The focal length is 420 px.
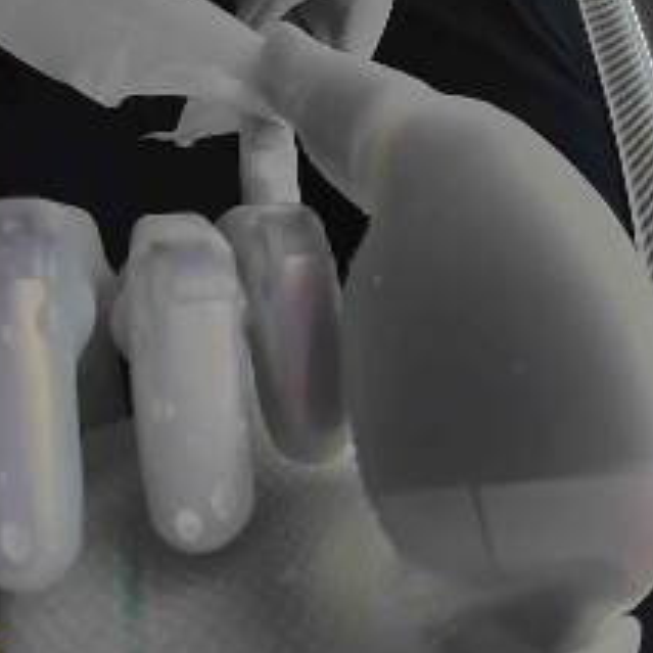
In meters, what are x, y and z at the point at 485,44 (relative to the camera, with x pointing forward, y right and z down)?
(0.991, 0.462, -0.624)

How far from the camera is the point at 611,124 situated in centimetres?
127.4

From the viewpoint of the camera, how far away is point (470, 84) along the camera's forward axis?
0.942 meters

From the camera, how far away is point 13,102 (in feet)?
1.633

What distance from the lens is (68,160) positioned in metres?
0.538

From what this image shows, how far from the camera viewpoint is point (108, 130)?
1.854 feet

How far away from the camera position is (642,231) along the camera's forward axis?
3.969 ft

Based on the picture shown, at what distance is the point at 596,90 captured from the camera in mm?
1270

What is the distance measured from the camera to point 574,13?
1281 millimetres

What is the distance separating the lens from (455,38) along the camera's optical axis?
0.934m
